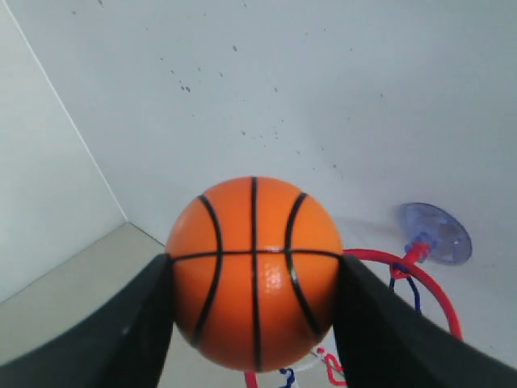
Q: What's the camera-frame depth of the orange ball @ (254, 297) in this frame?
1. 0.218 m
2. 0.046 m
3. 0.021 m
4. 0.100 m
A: 4
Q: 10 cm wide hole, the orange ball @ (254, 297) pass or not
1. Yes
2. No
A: 1
